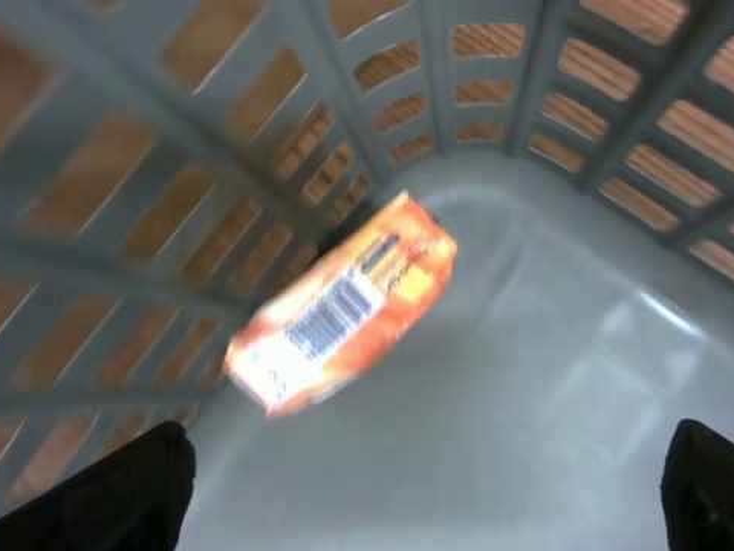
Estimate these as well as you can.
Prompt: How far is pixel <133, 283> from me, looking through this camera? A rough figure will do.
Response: 12 cm.

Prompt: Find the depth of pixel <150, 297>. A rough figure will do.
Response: 13 cm.

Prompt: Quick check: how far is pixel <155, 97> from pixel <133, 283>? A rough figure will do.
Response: 5 cm.

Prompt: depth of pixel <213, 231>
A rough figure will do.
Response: 13 cm.

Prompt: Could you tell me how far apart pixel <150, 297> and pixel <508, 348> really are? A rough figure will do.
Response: 12 cm.

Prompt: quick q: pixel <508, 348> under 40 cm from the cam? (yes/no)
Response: Yes.

